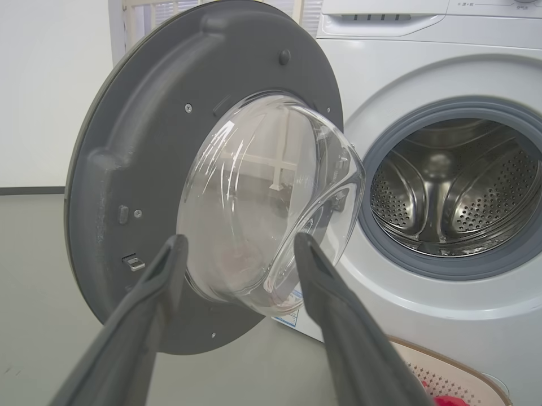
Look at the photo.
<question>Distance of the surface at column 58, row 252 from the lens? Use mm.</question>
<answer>951 millimeters</answer>
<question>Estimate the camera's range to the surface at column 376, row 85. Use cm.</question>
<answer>48.6 centimeters</answer>
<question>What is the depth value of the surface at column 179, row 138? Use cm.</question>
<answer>23.9 centimeters</answer>
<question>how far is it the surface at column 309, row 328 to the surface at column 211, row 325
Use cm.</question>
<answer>43.0 centimeters</answer>
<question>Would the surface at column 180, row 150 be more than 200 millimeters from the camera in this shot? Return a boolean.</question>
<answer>True</answer>
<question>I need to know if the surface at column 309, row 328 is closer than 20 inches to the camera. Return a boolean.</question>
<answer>False</answer>
